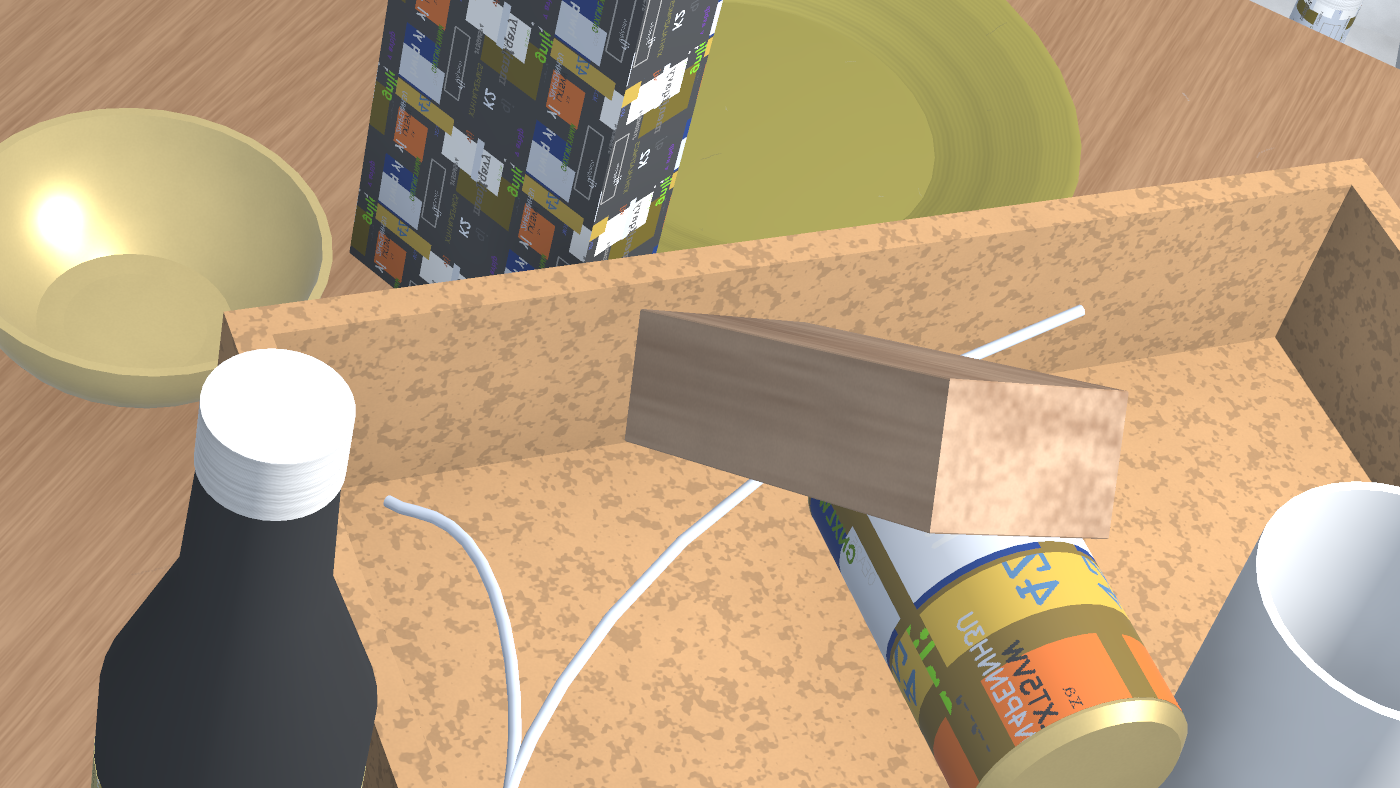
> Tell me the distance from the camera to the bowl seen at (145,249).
0.879 m
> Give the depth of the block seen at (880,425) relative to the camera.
0.688 m
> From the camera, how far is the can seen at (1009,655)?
0.759 m
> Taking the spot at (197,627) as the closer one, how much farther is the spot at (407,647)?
0.223 m
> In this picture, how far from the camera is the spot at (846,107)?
0.995 m
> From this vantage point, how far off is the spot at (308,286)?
0.848 m
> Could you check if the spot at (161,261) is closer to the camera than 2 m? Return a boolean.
true
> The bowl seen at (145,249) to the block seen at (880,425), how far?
0.294 m
